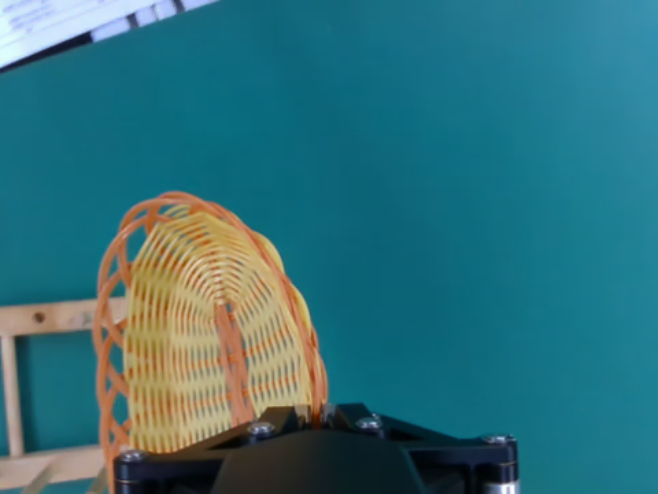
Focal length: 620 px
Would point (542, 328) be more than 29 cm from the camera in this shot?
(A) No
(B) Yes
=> B
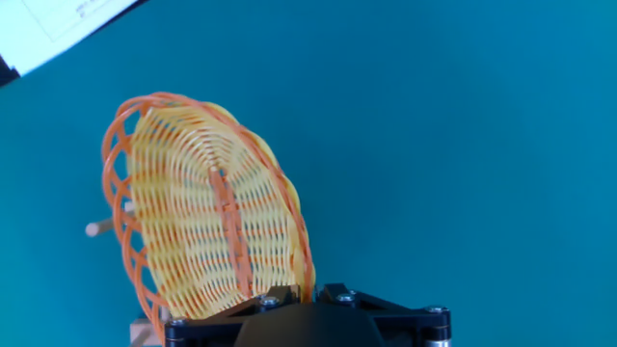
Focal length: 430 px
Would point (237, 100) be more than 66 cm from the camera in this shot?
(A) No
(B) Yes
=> A
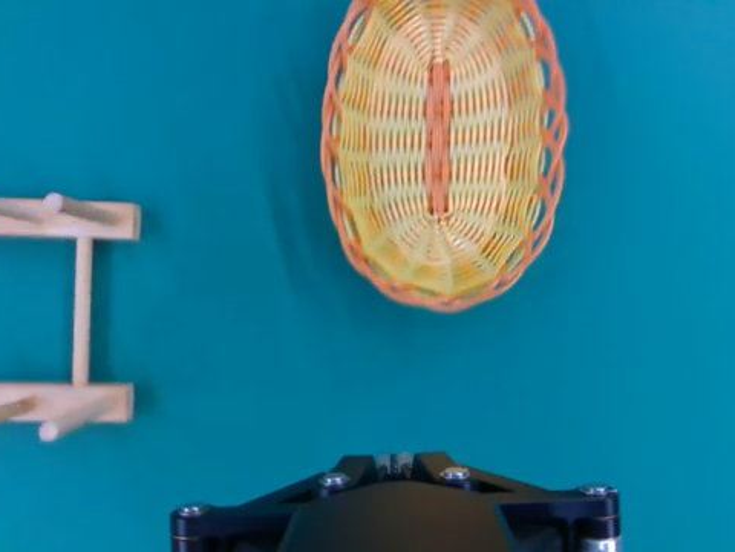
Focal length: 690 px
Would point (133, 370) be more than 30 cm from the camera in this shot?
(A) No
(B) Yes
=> B
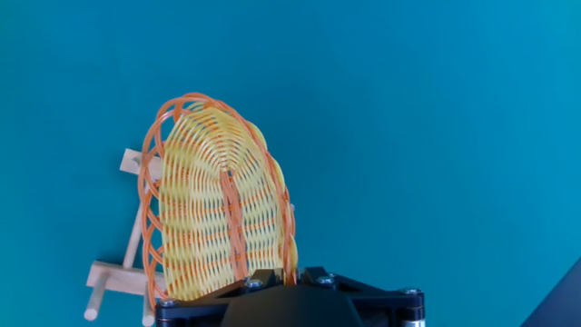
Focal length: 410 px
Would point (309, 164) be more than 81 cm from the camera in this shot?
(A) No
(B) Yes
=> A
